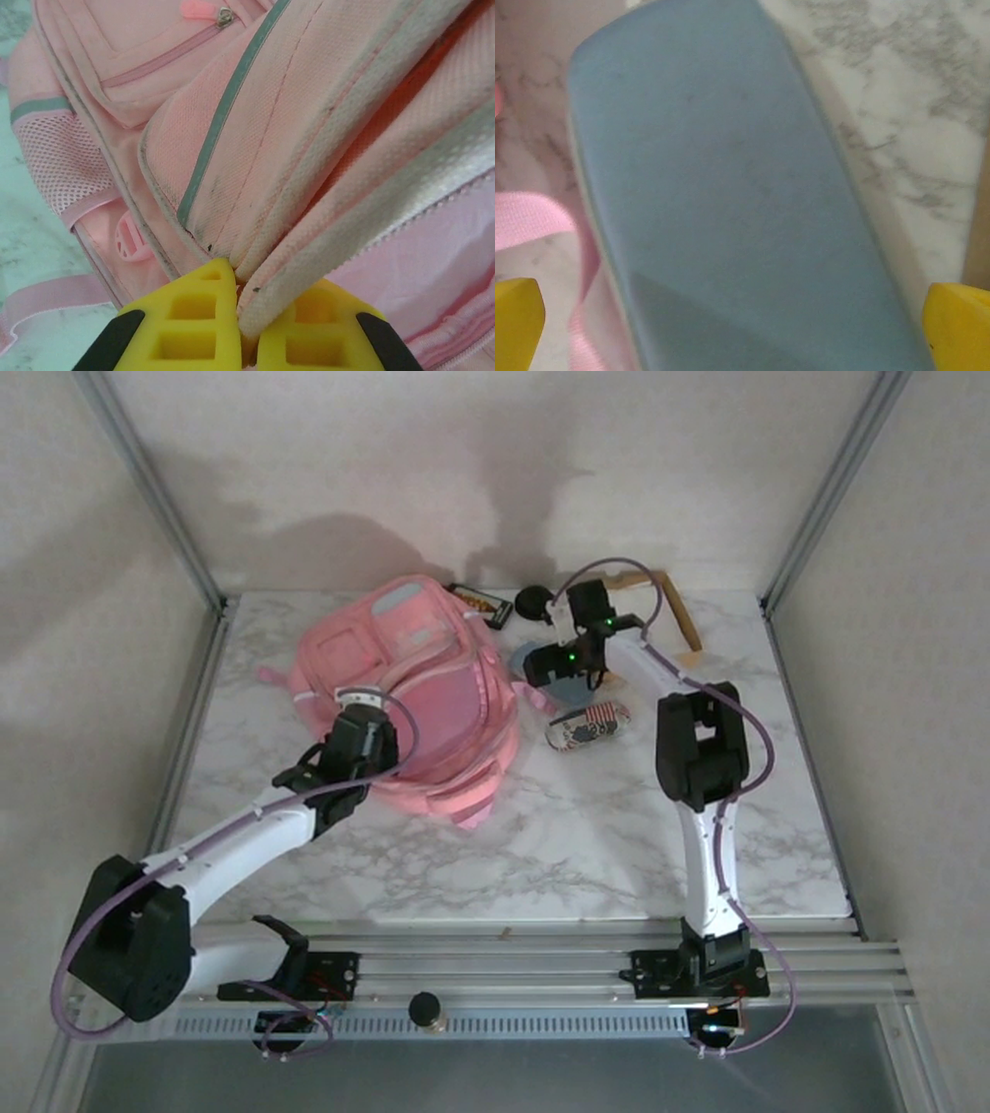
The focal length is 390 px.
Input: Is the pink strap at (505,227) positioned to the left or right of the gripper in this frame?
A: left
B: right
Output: A
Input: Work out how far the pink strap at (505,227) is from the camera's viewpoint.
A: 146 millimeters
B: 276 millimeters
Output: A
